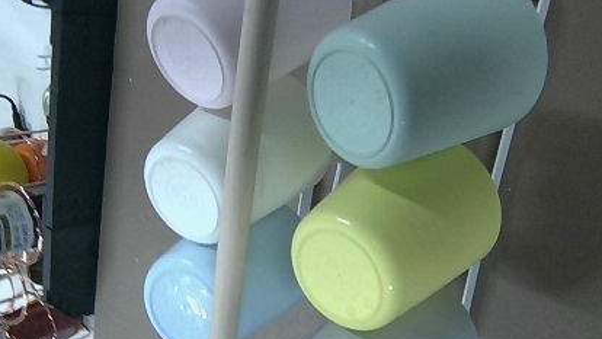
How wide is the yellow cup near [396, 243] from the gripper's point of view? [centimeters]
Approximately 6.2 cm.

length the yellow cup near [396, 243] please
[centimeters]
Somewhere around 9.8 cm.

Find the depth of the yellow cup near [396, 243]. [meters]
The camera is 0.272 m from the yellow cup near [396, 243].

